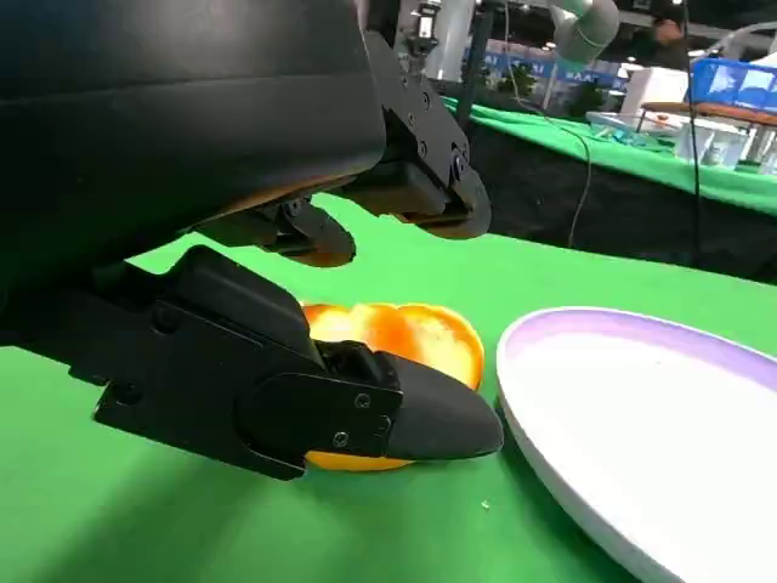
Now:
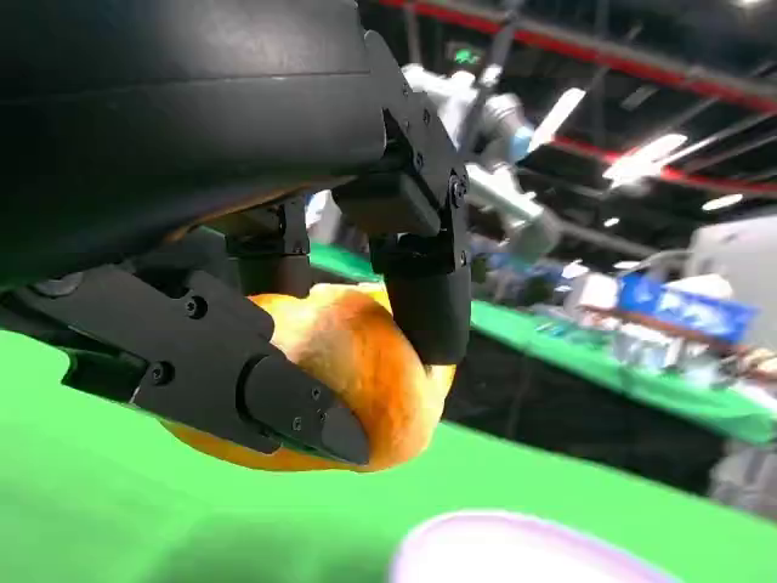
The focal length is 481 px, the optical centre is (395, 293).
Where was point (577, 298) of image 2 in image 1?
[637, 98]
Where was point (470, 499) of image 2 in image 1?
[546, 300]
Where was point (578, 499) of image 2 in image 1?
[650, 293]
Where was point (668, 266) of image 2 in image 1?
[745, 48]
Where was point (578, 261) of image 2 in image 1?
[634, 60]
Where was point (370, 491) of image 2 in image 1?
[452, 300]
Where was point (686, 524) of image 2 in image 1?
[759, 307]
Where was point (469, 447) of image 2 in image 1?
[537, 256]
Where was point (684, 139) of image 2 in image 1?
out of view
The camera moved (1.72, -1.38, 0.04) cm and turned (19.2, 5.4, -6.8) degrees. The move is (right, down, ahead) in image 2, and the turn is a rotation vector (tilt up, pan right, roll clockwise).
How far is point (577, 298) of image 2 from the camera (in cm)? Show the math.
In image 1: (637, 98)
Lens distortion: small
Without the rotation = (637, 98) rotated by (-19.2, -5.4, 6.8) degrees = (579, 297)
Shift in x = 579 − 577 = 2 px, too small to triangulate
Depth by eye ≈ 203.9 cm
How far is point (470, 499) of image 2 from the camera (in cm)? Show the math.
In image 1: (546, 300)
Lens distortion: small
Without the rotation = (546, 300) rotated by (-19.2, -5.4, 6.8) degrees = (494, 482)
Shift in x = 494 − 470 = 24 px
Pixels from centre = 494 − 395 = 99 px
Depth = (focal length × move right − pixels from centre × move ahead) ÷ shift = (481 × 1.72 − 99 × 0.04) ÷ 24 = (827.32 − 3.96) ÷ 24 = 823.36 ÷ 24 = 34.3 cm
